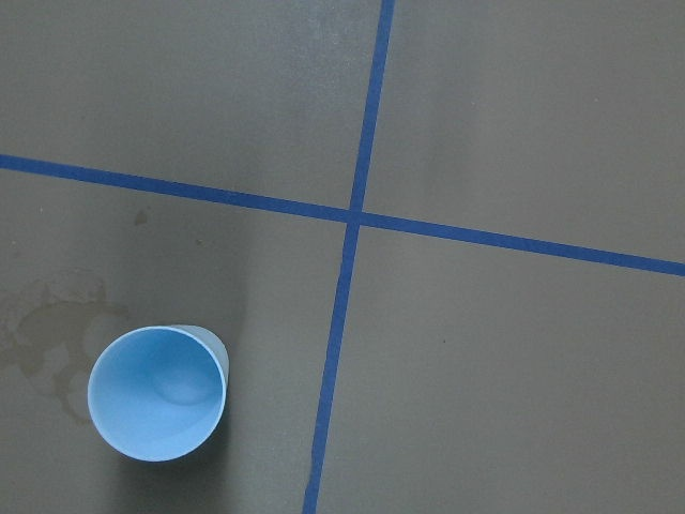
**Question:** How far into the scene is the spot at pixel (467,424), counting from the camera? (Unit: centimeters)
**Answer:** 38.5

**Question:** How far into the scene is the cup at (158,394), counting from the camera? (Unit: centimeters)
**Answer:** 35.9

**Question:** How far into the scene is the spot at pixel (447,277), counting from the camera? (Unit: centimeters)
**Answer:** 38.5

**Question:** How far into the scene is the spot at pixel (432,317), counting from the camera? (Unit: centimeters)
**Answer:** 38.4

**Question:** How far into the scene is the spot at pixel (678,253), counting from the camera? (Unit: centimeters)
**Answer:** 40.3

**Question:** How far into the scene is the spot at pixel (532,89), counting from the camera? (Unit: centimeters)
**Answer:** 39.3

